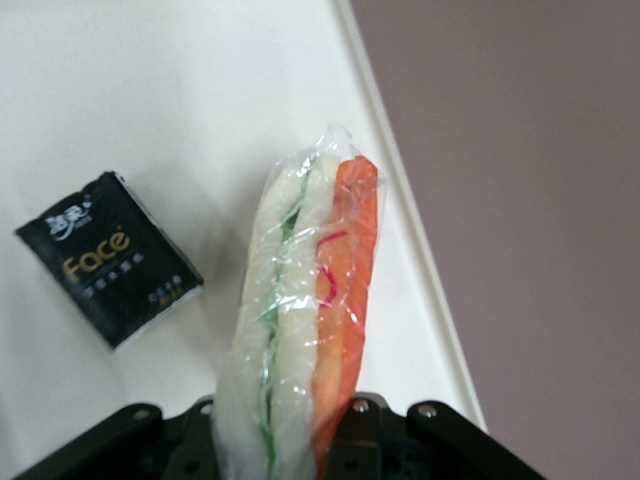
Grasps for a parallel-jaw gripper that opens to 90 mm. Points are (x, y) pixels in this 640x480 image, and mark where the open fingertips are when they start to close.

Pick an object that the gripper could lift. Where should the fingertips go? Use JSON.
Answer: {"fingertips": [[61, 304], [182, 219]]}

